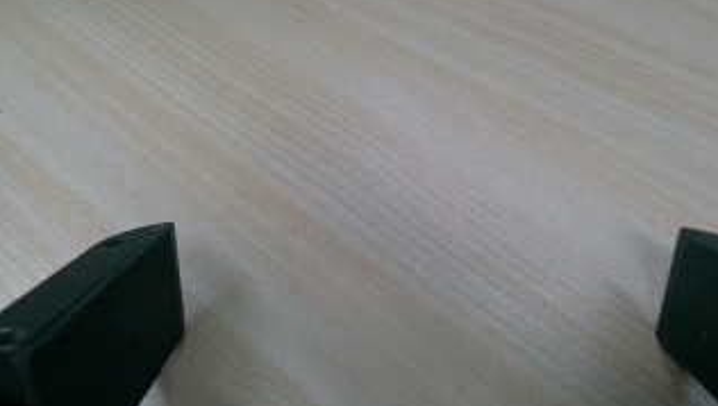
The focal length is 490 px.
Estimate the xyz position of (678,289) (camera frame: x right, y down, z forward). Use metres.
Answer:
(0.053, 0.014, 0.080)

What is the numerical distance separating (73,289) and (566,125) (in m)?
0.106

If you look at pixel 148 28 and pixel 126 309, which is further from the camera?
pixel 148 28

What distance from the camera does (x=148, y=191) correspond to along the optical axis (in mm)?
111

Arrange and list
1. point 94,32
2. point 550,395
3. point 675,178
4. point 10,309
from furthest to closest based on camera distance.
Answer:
1. point 94,32
2. point 675,178
3. point 550,395
4. point 10,309

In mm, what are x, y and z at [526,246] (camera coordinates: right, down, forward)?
(35, 9, 103)

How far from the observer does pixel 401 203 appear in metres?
0.108

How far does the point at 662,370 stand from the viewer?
0.091 m

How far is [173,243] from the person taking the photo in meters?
0.081

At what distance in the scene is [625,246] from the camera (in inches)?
4.06

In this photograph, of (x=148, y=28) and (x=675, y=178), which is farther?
(x=148, y=28)

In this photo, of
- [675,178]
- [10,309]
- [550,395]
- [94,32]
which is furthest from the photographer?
[94,32]

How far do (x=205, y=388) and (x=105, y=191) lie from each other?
5.0 cm

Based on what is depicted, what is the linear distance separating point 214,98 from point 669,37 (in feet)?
0.395

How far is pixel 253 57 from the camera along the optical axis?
128 mm

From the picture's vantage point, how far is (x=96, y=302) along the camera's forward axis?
0.203ft

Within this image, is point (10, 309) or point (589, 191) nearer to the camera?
point (10, 309)

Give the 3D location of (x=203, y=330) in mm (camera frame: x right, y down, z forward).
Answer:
(-30, 25, 96)

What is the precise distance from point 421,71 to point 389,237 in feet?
0.153

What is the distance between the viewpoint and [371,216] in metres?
0.107

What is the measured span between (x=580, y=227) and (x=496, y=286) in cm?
2.4

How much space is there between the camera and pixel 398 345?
94 mm

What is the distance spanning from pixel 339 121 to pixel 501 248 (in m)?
0.048
